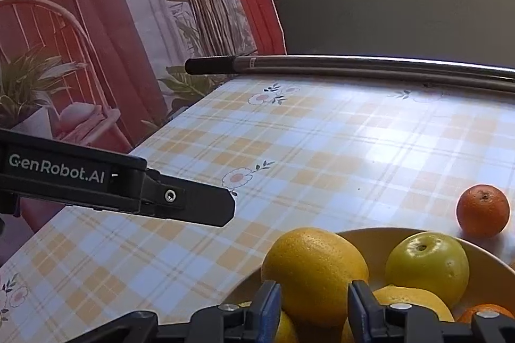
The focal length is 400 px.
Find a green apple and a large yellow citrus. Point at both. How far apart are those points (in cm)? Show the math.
Green apple: pixel (430, 261), depth: about 19.8 cm
Large yellow citrus: pixel (315, 264), depth: about 20.3 cm
Gap across the image: about 6.0 cm
Depth gap = 20.3 - 19.8 = 0.5 cm
Total distance = sqrt(gap across the image^2 + depth gap^2) = sqrt(6.0^2 + 0.5^2) = 6.0 cm
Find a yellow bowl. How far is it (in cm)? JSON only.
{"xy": [492, 283], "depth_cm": 20.5}
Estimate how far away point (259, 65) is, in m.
0.58
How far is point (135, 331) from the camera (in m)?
0.08
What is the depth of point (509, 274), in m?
0.20
